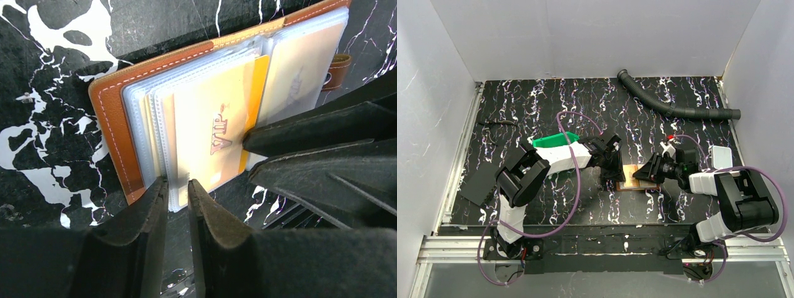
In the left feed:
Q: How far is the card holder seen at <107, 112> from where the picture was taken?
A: Approximately 11 centimetres
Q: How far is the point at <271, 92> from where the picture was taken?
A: Approximately 15 centimetres
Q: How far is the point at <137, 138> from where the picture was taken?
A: Approximately 12 centimetres
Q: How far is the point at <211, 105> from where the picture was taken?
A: Approximately 13 centimetres
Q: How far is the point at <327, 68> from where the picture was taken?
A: Approximately 17 centimetres
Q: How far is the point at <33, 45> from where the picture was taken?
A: Approximately 9 centimetres
